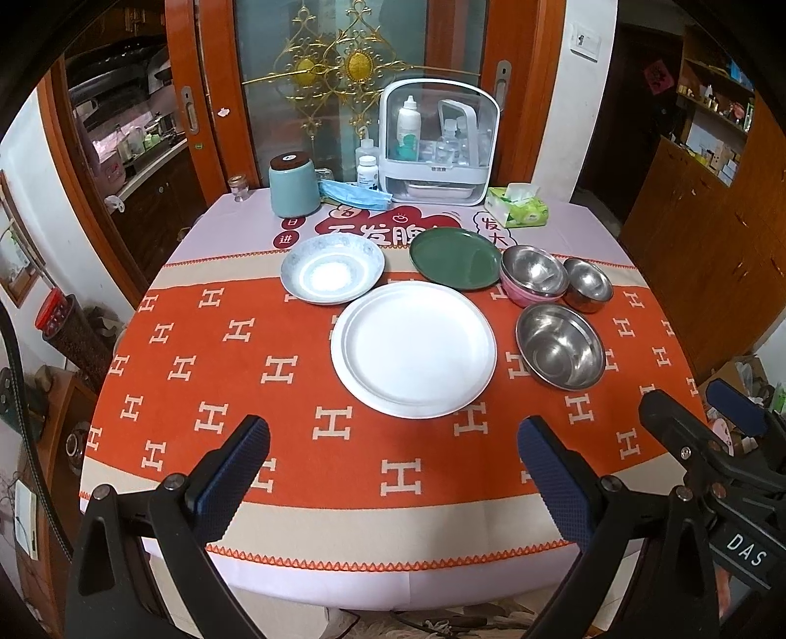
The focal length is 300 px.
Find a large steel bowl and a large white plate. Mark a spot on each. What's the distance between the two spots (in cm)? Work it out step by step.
Large steel bowl: pixel (560, 345), depth ≈ 42.5 cm
Large white plate: pixel (413, 348), depth ≈ 42.5 cm
Difference in the image plane ≈ 23.5 cm
Depth difference = 42.5 - 42.5 = 0.0 cm
Distance = √(difference in the image plane² + depth difference²) = √(23.5² + 0.0²) = 23.5 cm
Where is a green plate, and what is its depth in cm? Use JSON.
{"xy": [456, 258], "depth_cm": 54.4}
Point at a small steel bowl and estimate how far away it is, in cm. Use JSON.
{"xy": [587, 284], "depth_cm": 47.5}
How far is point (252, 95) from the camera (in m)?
0.54
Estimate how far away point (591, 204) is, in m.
2.37
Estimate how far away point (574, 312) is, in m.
0.41
